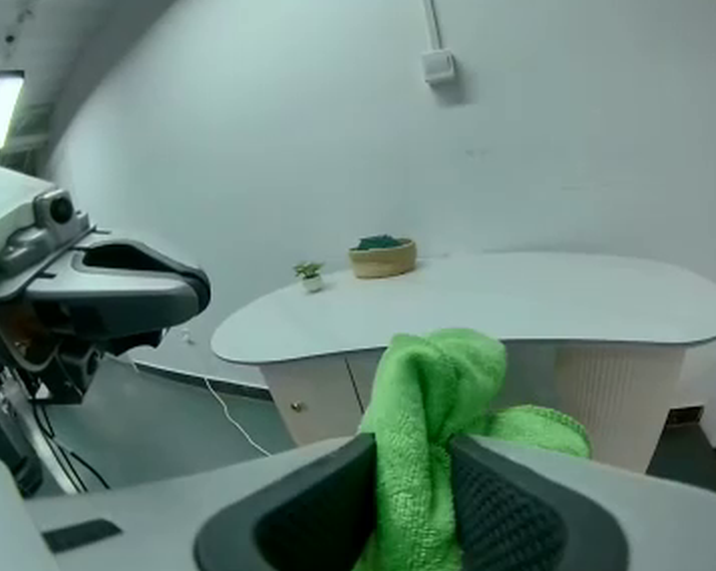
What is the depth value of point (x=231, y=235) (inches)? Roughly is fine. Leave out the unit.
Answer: 55
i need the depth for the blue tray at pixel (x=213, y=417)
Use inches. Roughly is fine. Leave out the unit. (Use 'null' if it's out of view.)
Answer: null
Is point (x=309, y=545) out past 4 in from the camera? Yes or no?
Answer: no
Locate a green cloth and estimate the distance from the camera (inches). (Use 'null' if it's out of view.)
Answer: (x=418, y=455), 4 in
